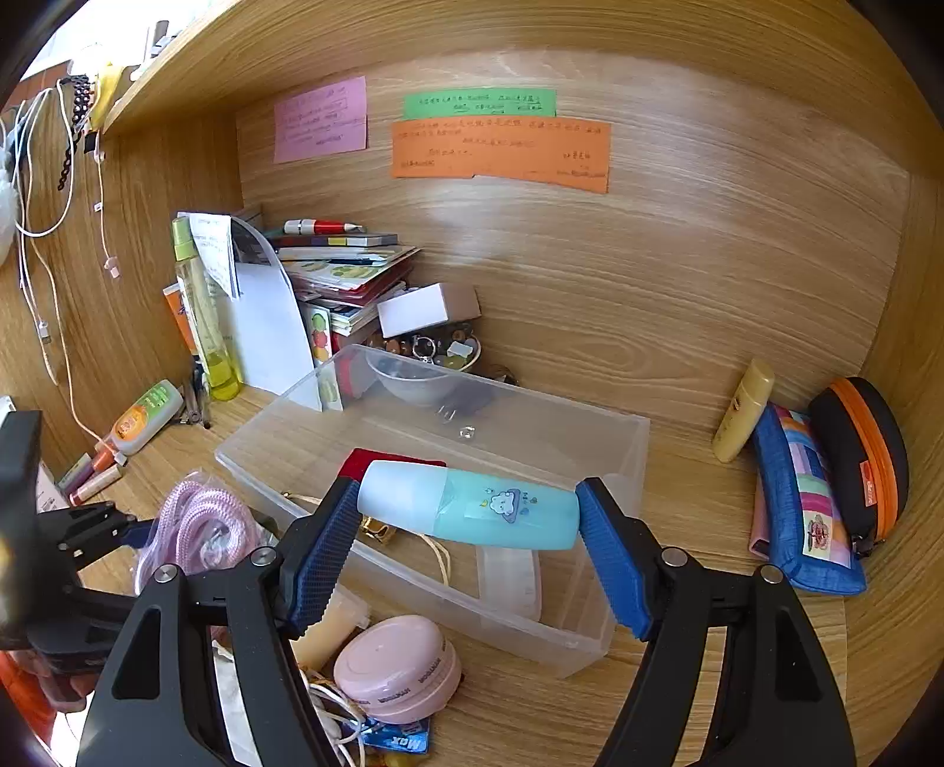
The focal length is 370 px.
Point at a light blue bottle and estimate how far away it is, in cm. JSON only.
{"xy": [472, 508], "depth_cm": 10.5}
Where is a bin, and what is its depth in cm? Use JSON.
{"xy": [613, 425], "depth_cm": 23.9}
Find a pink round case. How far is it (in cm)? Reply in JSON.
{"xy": [398, 666], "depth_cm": 12.3}
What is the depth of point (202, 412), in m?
0.335
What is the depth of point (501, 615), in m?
0.133
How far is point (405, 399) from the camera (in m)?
0.334
